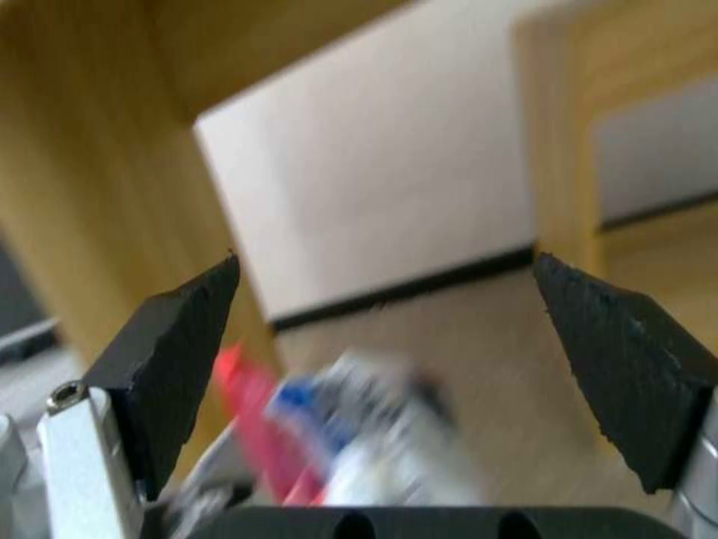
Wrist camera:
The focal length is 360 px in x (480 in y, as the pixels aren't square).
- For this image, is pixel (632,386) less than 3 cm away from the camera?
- no
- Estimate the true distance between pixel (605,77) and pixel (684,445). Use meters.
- Around 0.42 m, point to point.
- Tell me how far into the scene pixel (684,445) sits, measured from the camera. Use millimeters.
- I'd say 72 mm.
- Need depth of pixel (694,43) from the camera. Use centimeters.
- Pixel (694,43) sits about 37 cm away.
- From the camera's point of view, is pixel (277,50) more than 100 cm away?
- no
